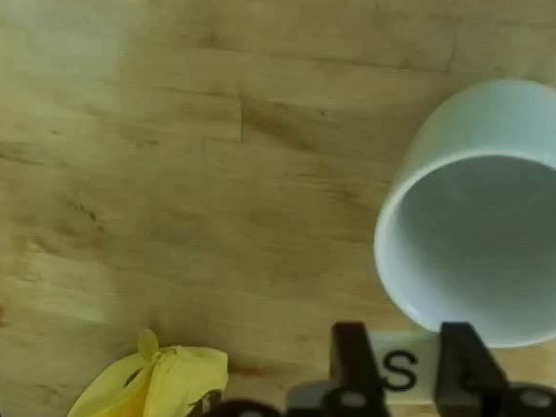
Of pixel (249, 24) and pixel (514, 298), pixel (249, 24) is lower.
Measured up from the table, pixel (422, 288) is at 3 in.
